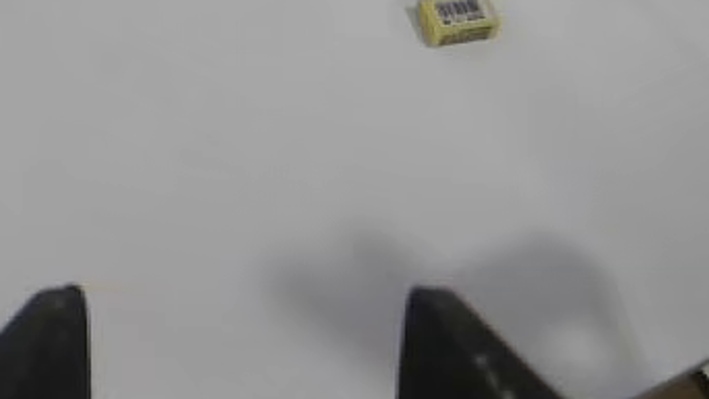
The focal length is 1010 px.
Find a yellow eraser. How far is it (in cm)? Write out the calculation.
Location: (461, 17)
Endpoints: (420, 23), (496, 14)
Size in the image = sqrt((496 - 420)^2 + (23 - 14)^2) = 77 px
Actual size ≈ 3.4 cm
Depth = focal length * actual size / size in the image = 1010 * 3.4 / 77 = 44.6 cm
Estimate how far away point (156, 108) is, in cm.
41.6
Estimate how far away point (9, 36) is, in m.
0.433
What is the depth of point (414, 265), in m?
0.382
